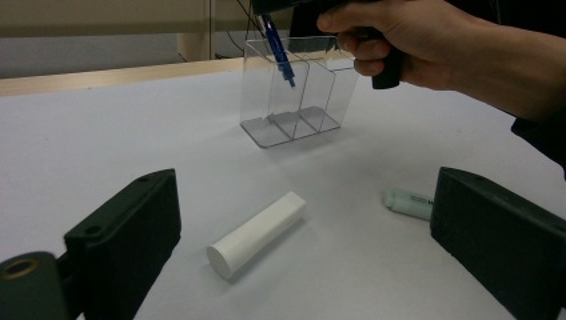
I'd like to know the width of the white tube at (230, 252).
2.2 centimeters

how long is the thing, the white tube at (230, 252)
8.9 centimeters

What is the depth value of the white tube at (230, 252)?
19.7 centimeters

